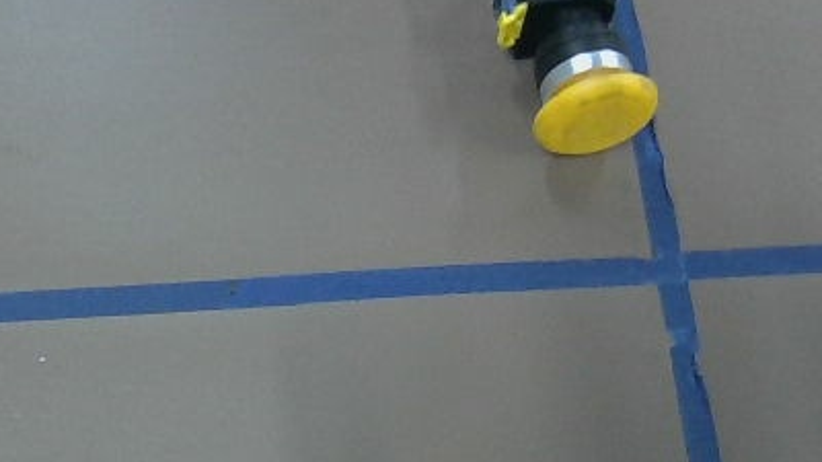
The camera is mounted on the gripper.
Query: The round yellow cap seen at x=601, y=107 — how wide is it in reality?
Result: Around 1.5 inches across.
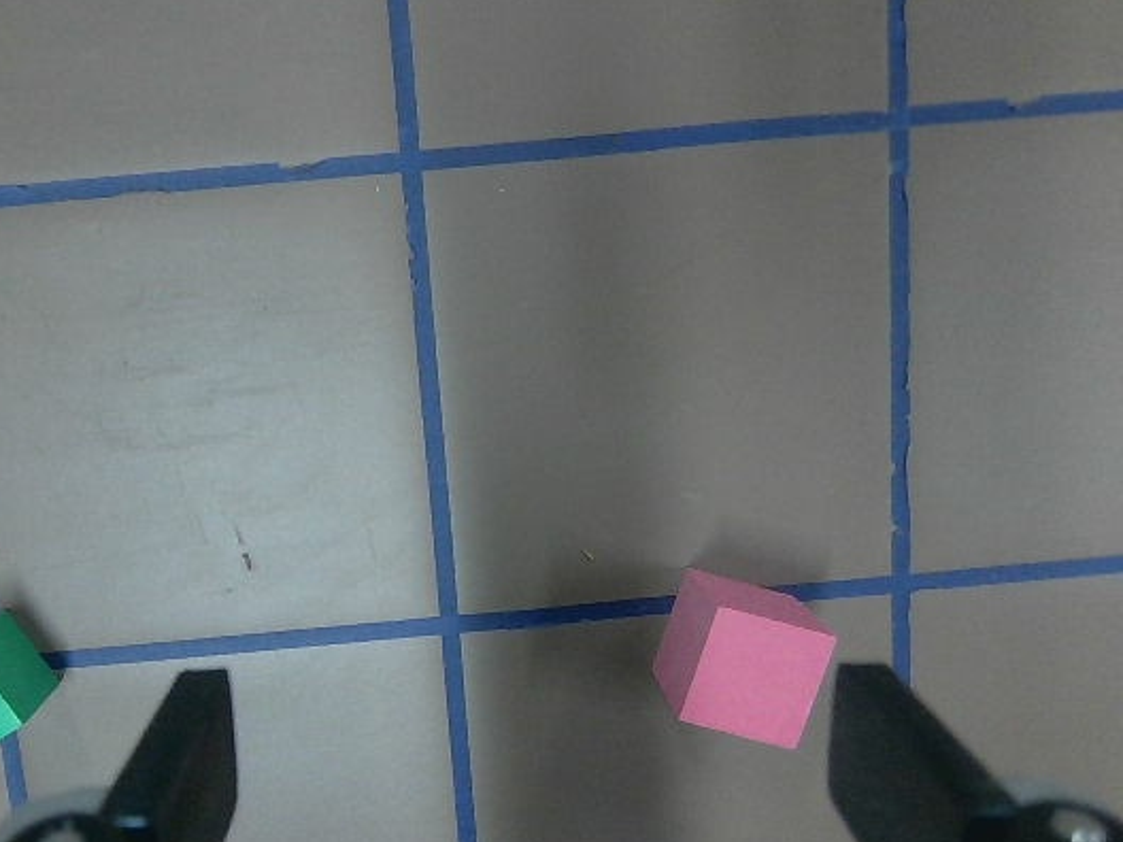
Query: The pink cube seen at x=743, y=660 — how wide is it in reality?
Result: Around 3.1 inches across.
